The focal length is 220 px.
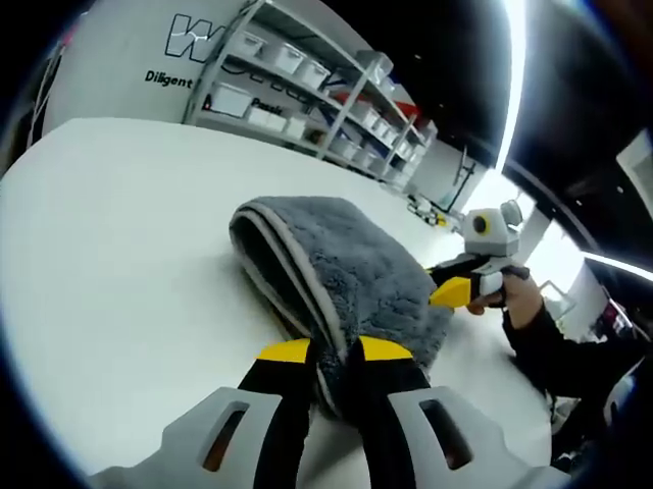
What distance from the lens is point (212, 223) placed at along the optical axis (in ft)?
0.660

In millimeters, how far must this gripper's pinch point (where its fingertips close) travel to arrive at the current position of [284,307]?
32

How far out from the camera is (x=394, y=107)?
104.43 inches

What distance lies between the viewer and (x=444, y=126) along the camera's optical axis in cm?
424.0

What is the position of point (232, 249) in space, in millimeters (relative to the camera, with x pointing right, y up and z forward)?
(-91, -5, 187)

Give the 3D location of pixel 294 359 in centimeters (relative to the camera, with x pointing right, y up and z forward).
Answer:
(-1.7, -5.4, 9.0)

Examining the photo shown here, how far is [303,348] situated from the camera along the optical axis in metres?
0.099

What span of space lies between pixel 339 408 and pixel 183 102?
2.466m

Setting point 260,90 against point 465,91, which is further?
point 465,91

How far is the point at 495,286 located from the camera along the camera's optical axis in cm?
18.8

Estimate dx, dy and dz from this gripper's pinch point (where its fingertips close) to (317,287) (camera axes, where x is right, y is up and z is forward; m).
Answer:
(-0.004, 0.028, -0.015)

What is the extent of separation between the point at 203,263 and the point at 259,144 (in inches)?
27.07

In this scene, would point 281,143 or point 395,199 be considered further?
point 281,143

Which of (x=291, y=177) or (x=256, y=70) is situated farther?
(x=256, y=70)

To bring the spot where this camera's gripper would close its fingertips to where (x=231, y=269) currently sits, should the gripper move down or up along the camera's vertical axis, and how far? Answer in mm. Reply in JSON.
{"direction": "up", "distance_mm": 29}

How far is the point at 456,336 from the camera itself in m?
0.248

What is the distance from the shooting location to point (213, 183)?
0.276 metres

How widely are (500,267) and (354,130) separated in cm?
379.9

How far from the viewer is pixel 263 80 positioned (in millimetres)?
1840

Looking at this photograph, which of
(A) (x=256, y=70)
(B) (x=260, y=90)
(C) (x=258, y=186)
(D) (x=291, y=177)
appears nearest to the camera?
(C) (x=258, y=186)

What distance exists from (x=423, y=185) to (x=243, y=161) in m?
6.288

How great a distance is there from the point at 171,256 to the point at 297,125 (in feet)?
8.221

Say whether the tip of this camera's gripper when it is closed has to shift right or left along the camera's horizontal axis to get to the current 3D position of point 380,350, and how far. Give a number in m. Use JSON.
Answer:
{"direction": "right", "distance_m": 0.027}

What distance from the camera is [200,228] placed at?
18.5 centimetres

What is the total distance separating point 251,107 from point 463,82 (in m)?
2.936

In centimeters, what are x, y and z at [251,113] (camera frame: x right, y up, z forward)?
(-77.8, 129.6, 176.5)

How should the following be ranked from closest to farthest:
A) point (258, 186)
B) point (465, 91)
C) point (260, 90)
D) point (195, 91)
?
point (258, 186) → point (195, 91) → point (260, 90) → point (465, 91)
